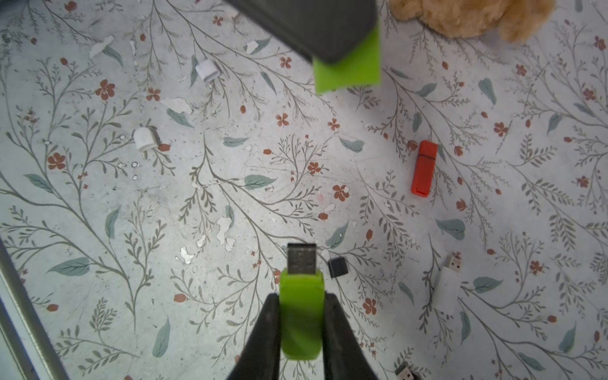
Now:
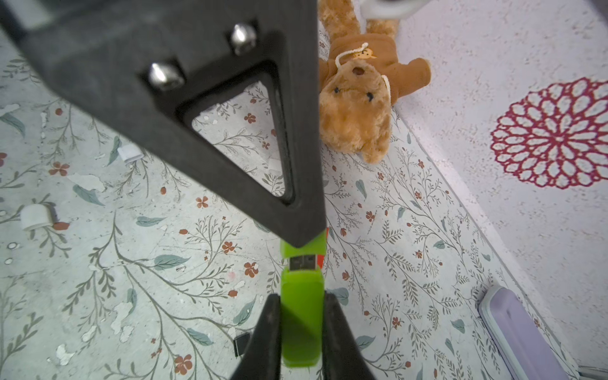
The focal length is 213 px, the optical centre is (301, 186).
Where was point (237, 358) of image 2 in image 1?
[333, 280]
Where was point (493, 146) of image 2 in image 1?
out of view
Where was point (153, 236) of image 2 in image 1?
[240, 156]
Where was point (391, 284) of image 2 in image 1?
[530, 220]
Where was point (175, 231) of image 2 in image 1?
[259, 151]
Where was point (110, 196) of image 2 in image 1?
[197, 118]
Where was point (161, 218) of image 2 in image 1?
[244, 138]
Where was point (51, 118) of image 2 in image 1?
[138, 45]
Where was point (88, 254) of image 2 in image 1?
[189, 173]
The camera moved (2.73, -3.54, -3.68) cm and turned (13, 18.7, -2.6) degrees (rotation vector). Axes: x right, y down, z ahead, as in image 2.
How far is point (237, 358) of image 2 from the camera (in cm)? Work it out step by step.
Same point in image 1: (333, 280)
Lens distortion: small, but non-square pixels can throw off triangulation
Estimated depth ≈ 21.6 cm
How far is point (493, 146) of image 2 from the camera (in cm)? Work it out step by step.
Same point in image 1: out of view, so can't triangulate
Estimated depth ≈ 42.7 cm
